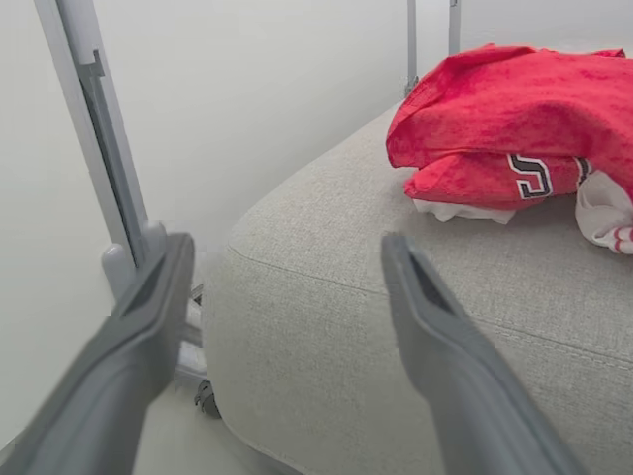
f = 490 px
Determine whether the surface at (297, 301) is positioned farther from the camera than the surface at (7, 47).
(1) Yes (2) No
2

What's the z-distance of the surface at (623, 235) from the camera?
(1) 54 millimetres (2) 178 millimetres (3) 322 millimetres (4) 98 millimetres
3

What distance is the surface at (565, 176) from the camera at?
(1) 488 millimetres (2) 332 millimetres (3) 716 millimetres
2

